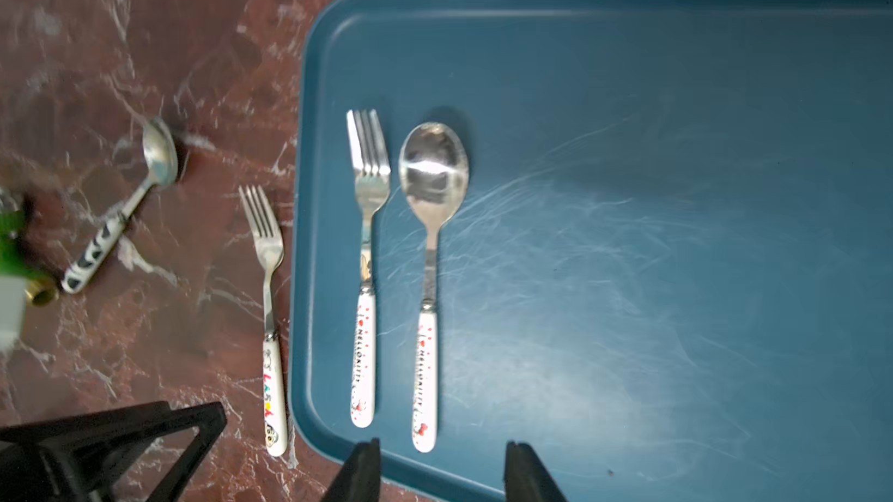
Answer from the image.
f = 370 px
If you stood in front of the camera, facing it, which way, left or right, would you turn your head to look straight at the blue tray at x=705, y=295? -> left
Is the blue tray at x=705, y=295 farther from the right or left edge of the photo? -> left
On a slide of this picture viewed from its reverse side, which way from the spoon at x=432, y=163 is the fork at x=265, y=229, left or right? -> right
